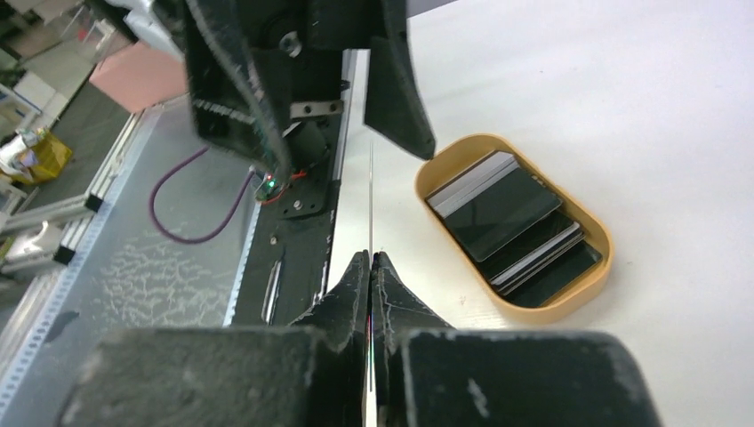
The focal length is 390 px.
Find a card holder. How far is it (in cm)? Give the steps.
Location: (444, 171)
Opposite edges: (457, 141), (579, 306)
Span in the image = √((579 - 457)² + (306 - 141)²) = 205 px
Real span ≈ 19.1 cm
Depth = focal length × real span / span in the image = 390 × 19.1 / 205 = 36.3 cm
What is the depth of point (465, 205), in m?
0.350
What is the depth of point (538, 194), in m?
0.328
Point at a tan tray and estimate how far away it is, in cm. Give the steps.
Location: (472, 147)
Opposite edges: (457, 140), (580, 306)
Span in the image = √((580 - 457)² + (306 - 140)²) = 207 px
Real span ≈ 19.2 cm
Depth = focal length × real span / span in the image = 390 × 19.2 / 207 = 36.2 cm
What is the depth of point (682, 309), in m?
0.277
